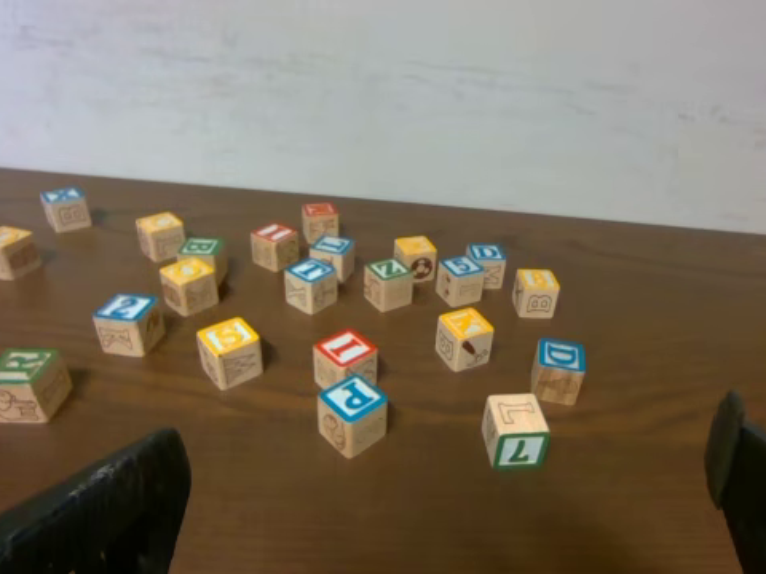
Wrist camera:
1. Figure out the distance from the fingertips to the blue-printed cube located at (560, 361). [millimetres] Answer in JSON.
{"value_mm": 260}
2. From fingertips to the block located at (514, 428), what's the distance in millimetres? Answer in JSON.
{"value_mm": 203}
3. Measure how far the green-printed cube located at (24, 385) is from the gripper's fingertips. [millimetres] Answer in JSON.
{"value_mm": 293}
